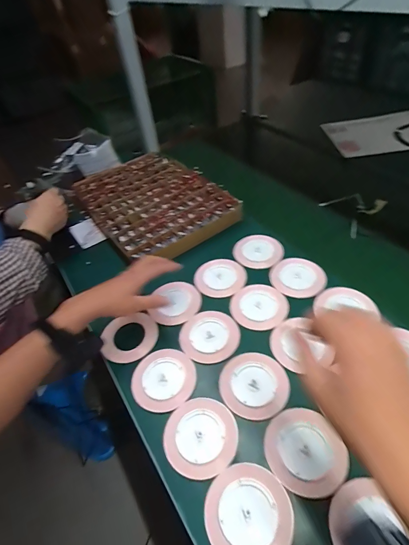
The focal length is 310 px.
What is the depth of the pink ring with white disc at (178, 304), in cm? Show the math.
Opposite edges: (148, 311), (198, 311)
True size ≈ 9.9 cm
Size in the image = 198 - 148 = 50 px
Depth = focal length * true size / size in the image = 310 * 9.9 / 50 = 61.4 cm
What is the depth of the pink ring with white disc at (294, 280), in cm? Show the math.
Opposite edges: (268, 277), (327, 277)
True size ≈ 11.4 cm
Size in the image = 327 - 268 = 59 px
Depth = focal length * true size / size in the image = 310 * 11.4 / 59 = 59.9 cm
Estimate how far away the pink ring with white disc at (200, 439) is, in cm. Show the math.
Opposite edges: (200, 397), (200, 480)
True size ≈ 11.7 cm
Size in the image = 480 - 397 = 83 px
Depth = focal length * true size / size in the image = 310 * 11.7 / 83 = 43.7 cm
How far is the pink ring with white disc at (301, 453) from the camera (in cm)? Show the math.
Opposite edges: (306, 408), (307, 499)
True size ≈ 11.8 cm
Size in the image = sqrt((307 - 306)^2 + (499 - 408)^2) = 91 px
Depth = focal length * true size / size in the image = 310 * 11.8 / 91 = 40.2 cm
